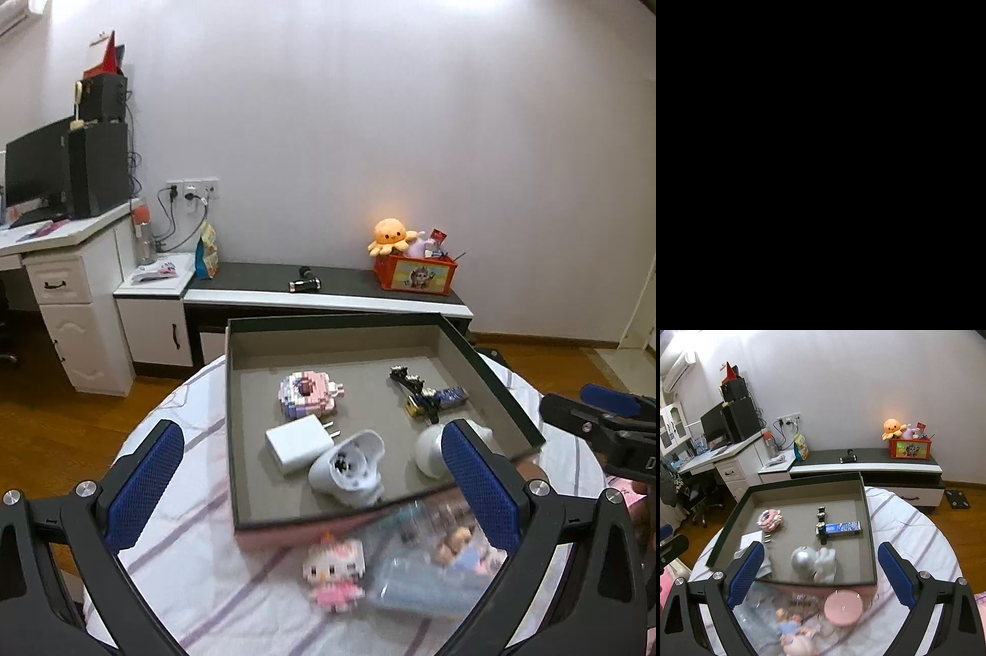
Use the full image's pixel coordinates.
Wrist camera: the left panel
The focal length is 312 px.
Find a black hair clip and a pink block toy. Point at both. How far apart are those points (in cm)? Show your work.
Black hair clip: pixel (413, 386), depth: about 32.0 cm
Pink block toy: pixel (308, 397), depth: about 29.4 cm
Difference in the image plane: about 11.4 cm
Depth difference = 32.0 - 29.4 = 2.6 cm
Total distance = sqrt(difference in the image plane^2 + depth difference^2) = sqrt(11.4^2 + 2.6^2) = 11.7 cm
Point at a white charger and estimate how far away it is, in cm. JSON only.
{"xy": [299, 445], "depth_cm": 25.1}
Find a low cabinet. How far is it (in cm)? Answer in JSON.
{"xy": [328, 297], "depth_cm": 116.5}
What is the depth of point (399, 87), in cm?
97.5
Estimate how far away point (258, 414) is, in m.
0.302
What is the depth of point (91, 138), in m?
0.735
